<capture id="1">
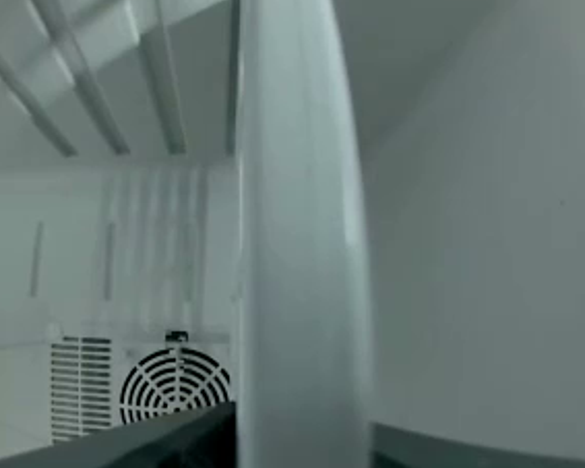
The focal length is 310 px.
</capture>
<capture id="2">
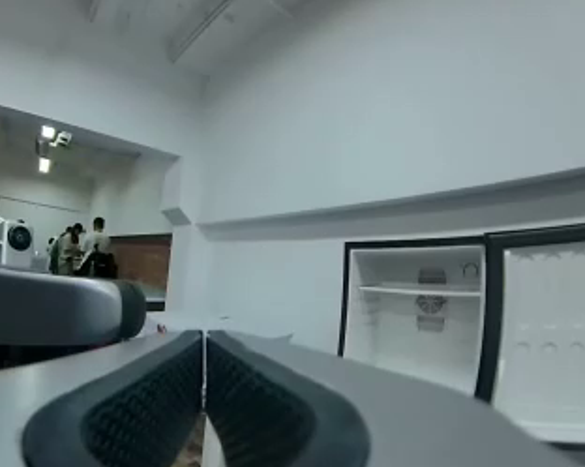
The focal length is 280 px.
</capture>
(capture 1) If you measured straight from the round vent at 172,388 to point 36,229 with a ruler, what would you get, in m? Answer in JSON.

{"value_m": 0.166}

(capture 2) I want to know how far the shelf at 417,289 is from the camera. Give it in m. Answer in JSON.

{"value_m": 0.959}

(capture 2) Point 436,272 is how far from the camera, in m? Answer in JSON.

{"value_m": 0.945}

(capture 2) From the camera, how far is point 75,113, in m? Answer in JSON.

{"value_m": 1.805}

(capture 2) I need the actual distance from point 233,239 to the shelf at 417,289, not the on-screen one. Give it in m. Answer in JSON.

{"value_m": 1.726}

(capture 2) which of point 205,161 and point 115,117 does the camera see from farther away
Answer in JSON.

{"value": "point 205,161"}

